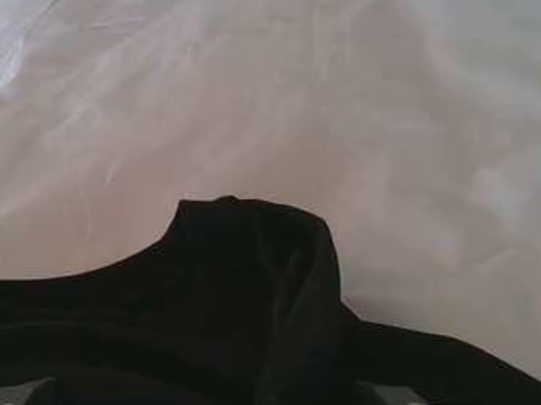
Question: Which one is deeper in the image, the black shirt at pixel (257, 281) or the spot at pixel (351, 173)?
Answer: the spot at pixel (351, 173)

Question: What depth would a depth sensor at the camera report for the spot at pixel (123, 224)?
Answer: around 0.362 m

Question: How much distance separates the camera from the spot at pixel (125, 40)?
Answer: around 0.610 m

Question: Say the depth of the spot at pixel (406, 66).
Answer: around 0.429 m

